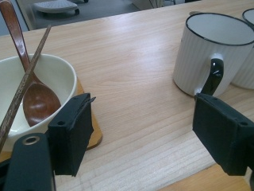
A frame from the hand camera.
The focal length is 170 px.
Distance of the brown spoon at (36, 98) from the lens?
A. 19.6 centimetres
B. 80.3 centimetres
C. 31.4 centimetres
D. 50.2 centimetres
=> A
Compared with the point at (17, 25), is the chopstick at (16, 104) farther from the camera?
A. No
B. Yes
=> A
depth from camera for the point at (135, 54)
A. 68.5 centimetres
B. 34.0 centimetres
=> B
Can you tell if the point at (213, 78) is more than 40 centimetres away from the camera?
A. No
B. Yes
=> A
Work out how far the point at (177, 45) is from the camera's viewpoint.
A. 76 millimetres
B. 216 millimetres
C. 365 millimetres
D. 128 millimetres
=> C
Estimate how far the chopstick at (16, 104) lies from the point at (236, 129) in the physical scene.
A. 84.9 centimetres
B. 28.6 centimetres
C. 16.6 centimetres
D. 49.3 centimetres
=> C
